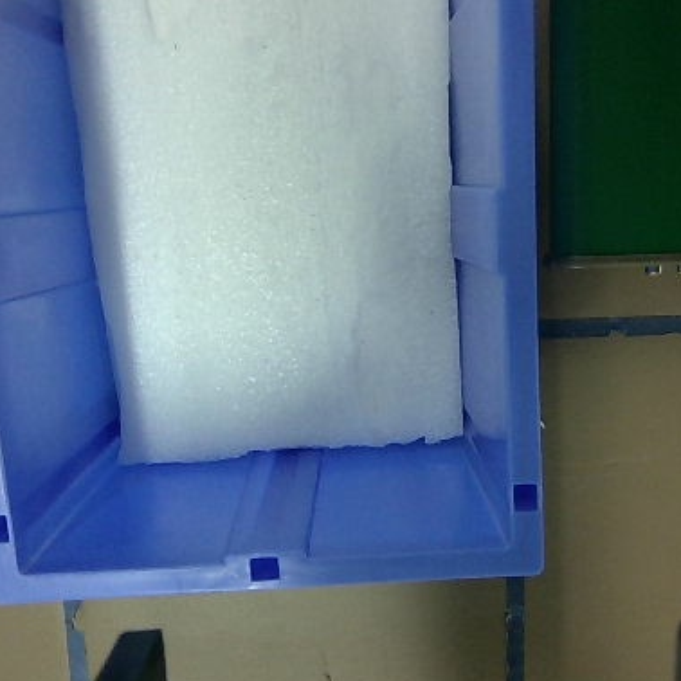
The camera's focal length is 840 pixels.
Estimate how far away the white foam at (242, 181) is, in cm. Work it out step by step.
Real size ≈ 16.6 cm
Edges: (87, 187), (449, 175)
Apparent size = √((449 - 87)² + (187 - 175)²) = 362 px
Distance from the camera = focal length × real size / apparent size = 840 × 16.6 / 362 = 38.5 cm
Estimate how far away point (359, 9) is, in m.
0.37
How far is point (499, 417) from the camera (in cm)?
32.1
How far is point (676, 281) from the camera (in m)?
0.42
